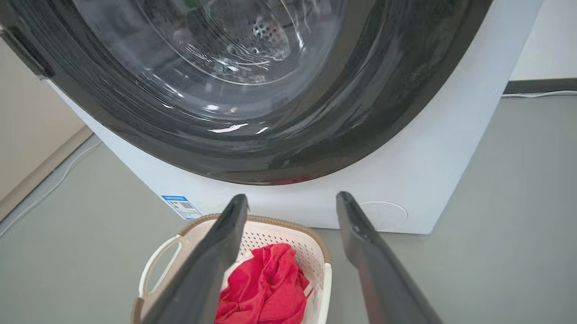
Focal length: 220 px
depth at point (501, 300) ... 34 cm
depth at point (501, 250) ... 39 cm
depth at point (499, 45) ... 19 cm
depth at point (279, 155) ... 28 cm
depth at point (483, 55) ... 19 cm
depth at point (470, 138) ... 26 cm
